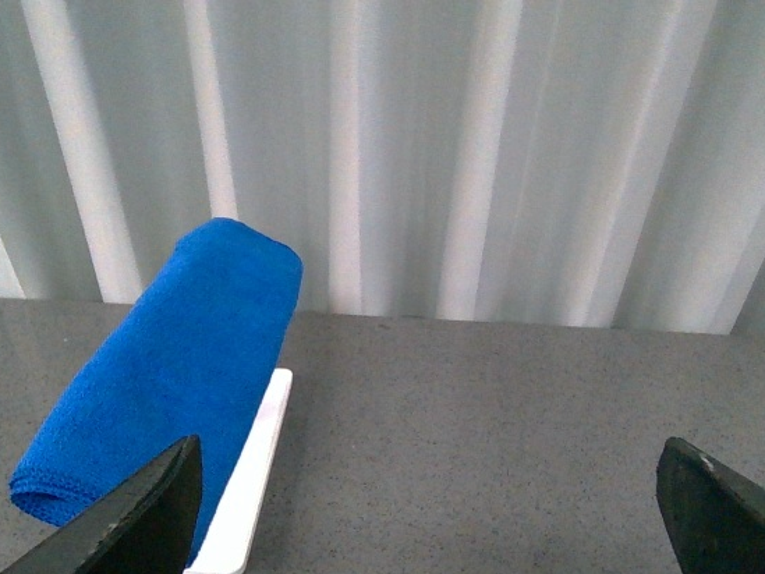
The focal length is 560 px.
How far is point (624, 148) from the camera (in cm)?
59.0
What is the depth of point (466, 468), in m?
0.481
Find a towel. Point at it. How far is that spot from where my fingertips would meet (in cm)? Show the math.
Where the fingertips would meet: at (423, 459), depth ~ 10.2 cm
Towel: at (167, 371), depth ~ 34.2 cm
Ahead = object depth - fingertip depth = 34.2 - 10.2 = 24.0 cm
Right of the fingertips ~ -13.6 cm
Down from the fingertips ~ -0.4 cm
Total distance = sqrt(ahead**2 + right**2 + down**2) = sqrt(24.0**2 + (-13.6)**2 + (-0.4)**2) = 27.6 cm
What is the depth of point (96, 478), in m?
0.269
